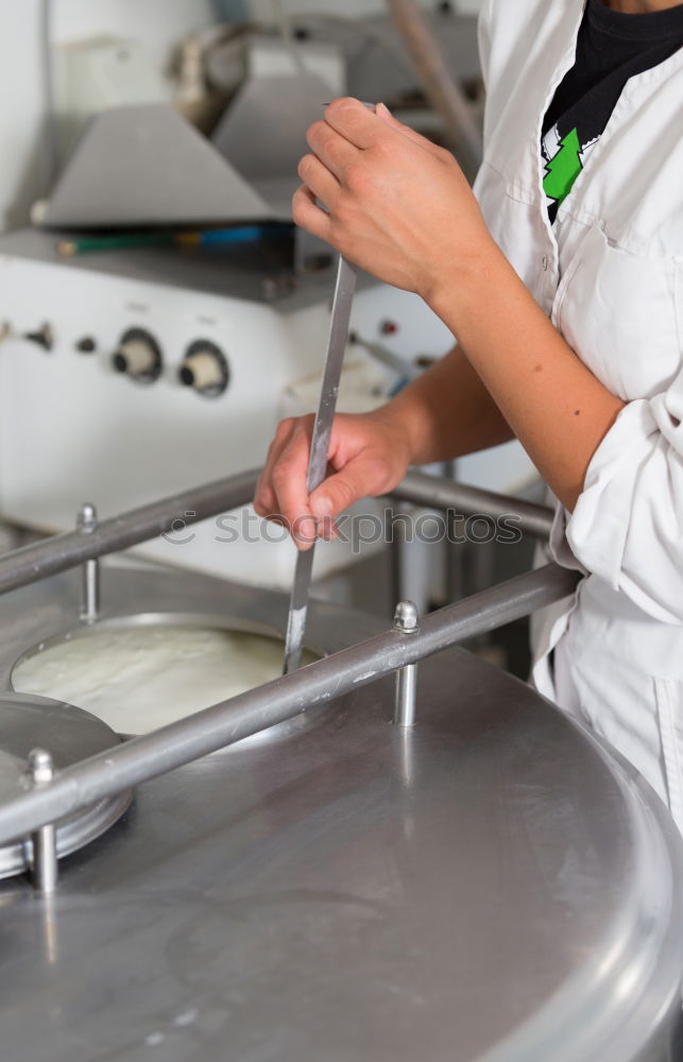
The metal stirring paddle at (319, 452) has a depth from the camera of 1.5 m.
Lengthwise, the metal bolt at (47, 832) comes in at around 0.1 m.
Looking through the camera, the metal bolt at (47, 832) is about 1.3 m away.
